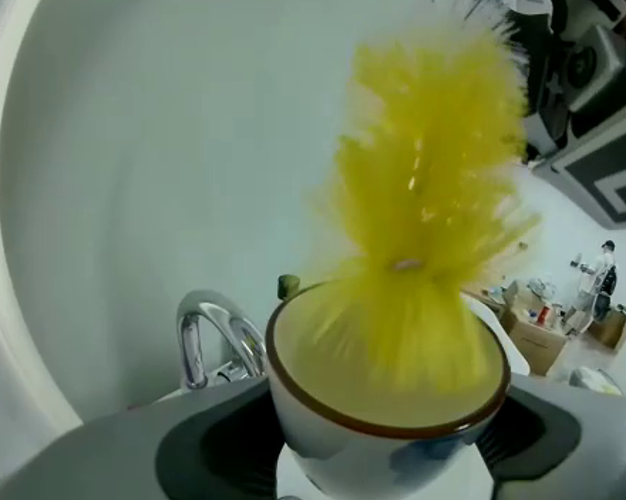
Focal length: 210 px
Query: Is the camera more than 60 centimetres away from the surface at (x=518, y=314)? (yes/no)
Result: Yes
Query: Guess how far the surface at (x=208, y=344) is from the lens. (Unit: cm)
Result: Roughly 31.3 centimetres
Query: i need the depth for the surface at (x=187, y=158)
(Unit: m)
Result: Roughly 0.332 metres
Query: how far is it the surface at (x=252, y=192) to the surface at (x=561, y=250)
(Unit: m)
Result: Roughly 3.322 metres
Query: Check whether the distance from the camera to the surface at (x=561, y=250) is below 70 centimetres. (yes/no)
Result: No
